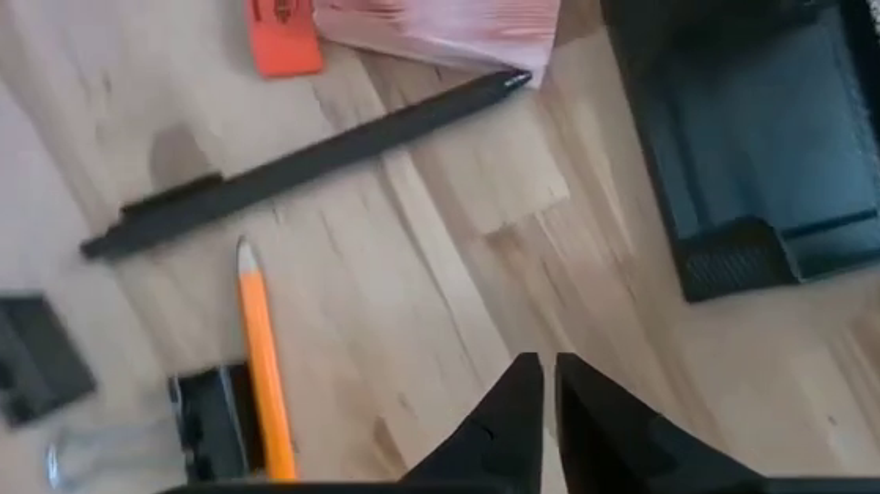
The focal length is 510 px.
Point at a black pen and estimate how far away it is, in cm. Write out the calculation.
Location: (307, 158)
Opposite edges: (81, 248), (527, 81)
Apparent span = sqrt((527 - 81)**2 + (248 - 81)**2) = 476 px
Actual span ~ 14.3 cm
Distance from the camera = focal length * actual span / apparent span = 510 * 14.3 / 476 = 15.3 cm
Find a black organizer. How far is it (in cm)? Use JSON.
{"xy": [780, 142], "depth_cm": 18.4}
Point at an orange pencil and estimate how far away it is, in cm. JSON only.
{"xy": [263, 370], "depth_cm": 14.6}
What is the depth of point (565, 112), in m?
0.174
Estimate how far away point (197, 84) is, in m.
0.156
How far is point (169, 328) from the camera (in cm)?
14.7
